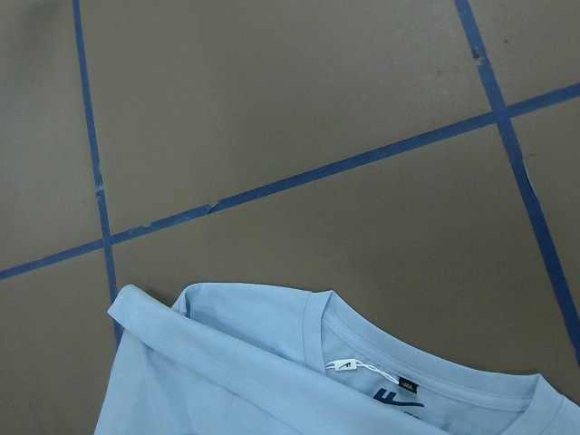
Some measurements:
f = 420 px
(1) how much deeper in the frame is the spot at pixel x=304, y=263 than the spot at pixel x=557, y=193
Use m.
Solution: The offset in depth of the spot at pixel x=304, y=263 relative to the spot at pixel x=557, y=193 is 0.059 meters.
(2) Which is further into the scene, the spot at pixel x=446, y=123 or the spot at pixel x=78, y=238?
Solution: Seen from the camera, of the spot at pixel x=446, y=123 and the spot at pixel x=78, y=238 the further one is the spot at pixel x=78, y=238.
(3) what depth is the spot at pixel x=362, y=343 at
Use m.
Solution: The depth of the spot at pixel x=362, y=343 is 0.340 meters.
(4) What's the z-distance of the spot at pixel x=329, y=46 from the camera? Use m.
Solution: From the viewpoint of this photo, the spot at pixel x=329, y=46 is 0.387 meters away.
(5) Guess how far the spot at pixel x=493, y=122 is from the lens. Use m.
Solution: The spot at pixel x=493, y=122 has a depth from the camera of 0.330 meters.
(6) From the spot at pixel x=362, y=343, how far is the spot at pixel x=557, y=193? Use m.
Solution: The actual distance between the spot at pixel x=362, y=343 and the spot at pixel x=557, y=193 is close to 0.187 meters.
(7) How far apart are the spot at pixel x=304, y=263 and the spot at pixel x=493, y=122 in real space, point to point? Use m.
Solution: The real-world distance between the spot at pixel x=304, y=263 and the spot at pixel x=493, y=122 is approximately 0.191 meters.
